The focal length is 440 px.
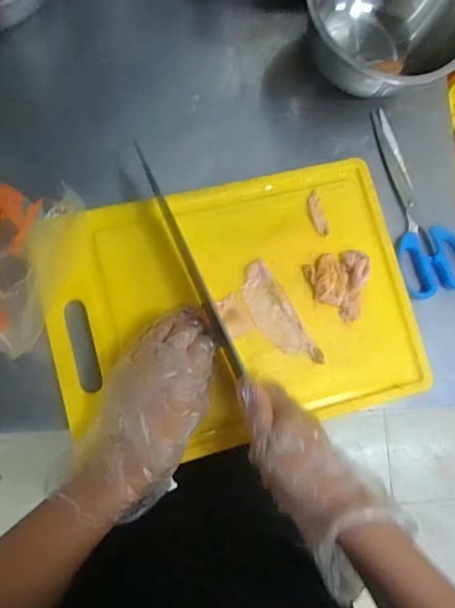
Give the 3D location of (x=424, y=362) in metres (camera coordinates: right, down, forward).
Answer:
(0.195, 0.059, 0.454)

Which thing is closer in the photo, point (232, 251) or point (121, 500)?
point (121, 500)

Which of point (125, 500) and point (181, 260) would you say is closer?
point (125, 500)

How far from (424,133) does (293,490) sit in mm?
402

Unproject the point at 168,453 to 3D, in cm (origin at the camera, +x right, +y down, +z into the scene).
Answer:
(-4.6, 11.7, 34.0)

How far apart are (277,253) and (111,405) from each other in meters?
0.22

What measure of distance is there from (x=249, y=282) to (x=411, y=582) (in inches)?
10.37

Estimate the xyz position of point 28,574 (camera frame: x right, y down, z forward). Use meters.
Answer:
(-0.137, 0.186, 0.288)

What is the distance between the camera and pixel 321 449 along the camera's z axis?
32.3 cm

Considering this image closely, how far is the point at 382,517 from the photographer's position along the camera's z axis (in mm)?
295

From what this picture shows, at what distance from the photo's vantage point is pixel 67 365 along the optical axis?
1.258ft

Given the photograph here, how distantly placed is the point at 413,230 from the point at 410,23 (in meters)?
0.21

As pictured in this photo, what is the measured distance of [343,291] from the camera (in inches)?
17.36

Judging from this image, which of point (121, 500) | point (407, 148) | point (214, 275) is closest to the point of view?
point (121, 500)

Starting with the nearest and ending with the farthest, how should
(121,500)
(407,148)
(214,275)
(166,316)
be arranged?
(121,500)
(166,316)
(214,275)
(407,148)

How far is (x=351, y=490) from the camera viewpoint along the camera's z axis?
0.31m

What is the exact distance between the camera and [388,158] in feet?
1.64

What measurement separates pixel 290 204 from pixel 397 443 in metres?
1.09

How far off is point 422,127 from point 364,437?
3.310 feet

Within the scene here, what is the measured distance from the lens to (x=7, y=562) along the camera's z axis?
0.29 meters

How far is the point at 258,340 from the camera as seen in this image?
1.378ft

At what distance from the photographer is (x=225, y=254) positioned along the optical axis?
43.2 centimetres

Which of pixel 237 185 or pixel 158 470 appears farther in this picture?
pixel 237 185
